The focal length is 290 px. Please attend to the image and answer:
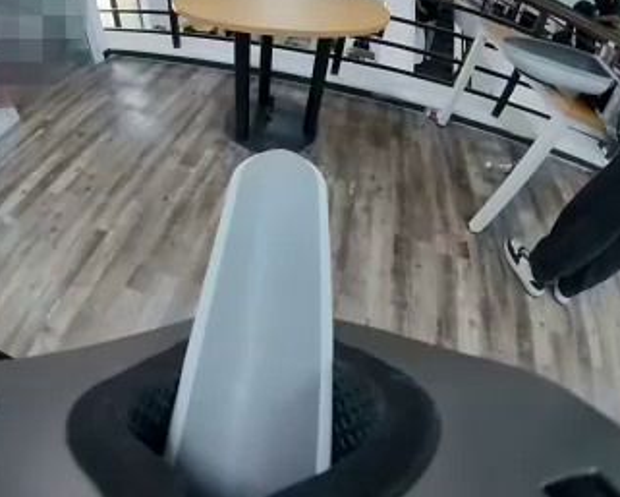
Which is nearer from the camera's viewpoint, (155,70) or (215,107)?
(215,107)

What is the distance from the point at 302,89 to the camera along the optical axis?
1.820 m

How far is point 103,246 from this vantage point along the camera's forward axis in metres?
1.055

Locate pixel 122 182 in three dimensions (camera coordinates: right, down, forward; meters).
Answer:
(-0.912, -0.284, 1.221)

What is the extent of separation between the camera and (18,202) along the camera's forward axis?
1.037 metres

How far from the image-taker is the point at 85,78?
1.593 m

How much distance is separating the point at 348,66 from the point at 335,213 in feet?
4.386

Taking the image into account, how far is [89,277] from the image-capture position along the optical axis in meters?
0.986

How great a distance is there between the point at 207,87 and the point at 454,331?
197.6cm

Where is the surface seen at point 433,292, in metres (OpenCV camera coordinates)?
(0.511, 0.196, 1.228)

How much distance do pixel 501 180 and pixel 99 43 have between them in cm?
321.1

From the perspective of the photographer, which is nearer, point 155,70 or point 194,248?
point 194,248

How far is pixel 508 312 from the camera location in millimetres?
1230

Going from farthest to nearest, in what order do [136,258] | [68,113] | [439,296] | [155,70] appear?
[155,70] → [68,113] → [439,296] → [136,258]

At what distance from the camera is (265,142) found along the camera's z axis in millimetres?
1491

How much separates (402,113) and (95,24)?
2554 millimetres

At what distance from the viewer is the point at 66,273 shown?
96.6 centimetres

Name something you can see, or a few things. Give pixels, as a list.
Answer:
- white handle (263,298)
